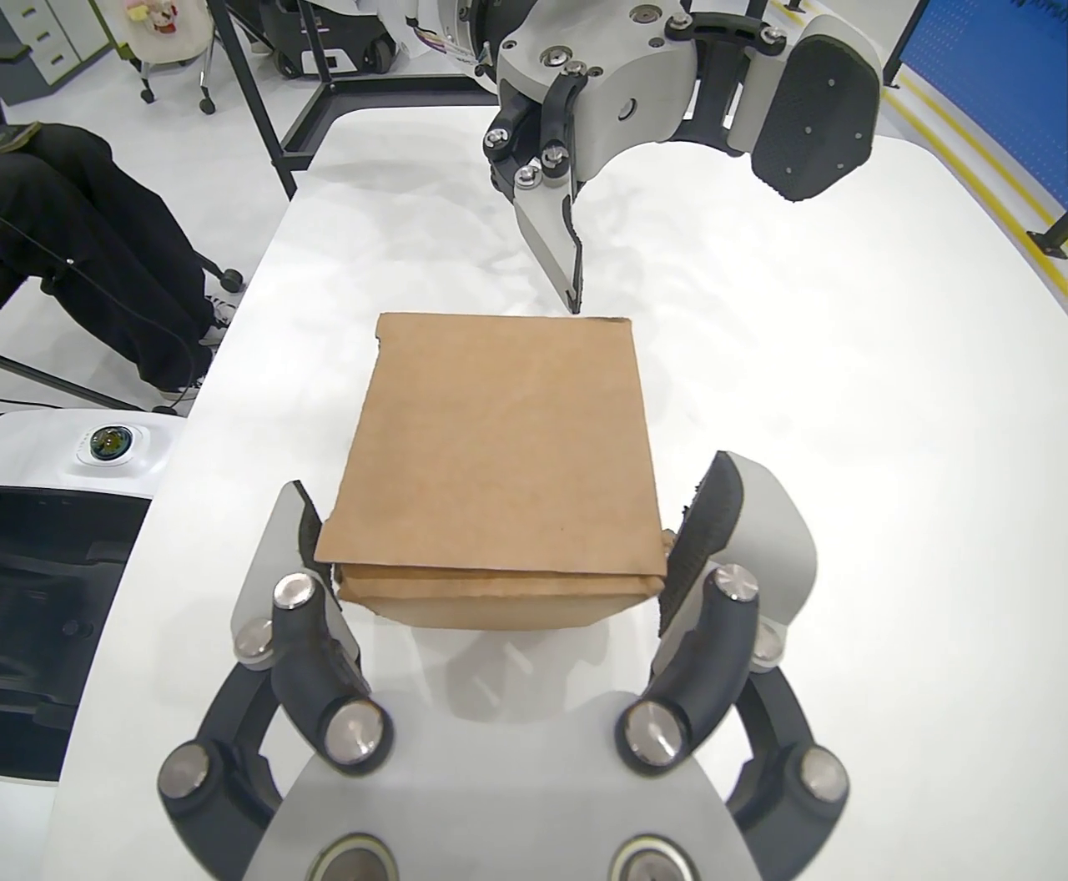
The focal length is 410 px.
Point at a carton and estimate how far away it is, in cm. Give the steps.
Position in the image: (502, 451)
Edge pixels: (345, 469), (654, 476)
Size in pixels = sqrt((654 - 345)^2 + (476 - 469)^2) = 309 px
Real size ≈ 7.7 cm
Depth = focal length * real size / size in pixels = 410 * 7.7 / 309 = 10.2 cm
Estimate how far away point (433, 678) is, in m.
0.159
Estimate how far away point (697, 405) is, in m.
0.218
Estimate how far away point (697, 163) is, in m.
0.336
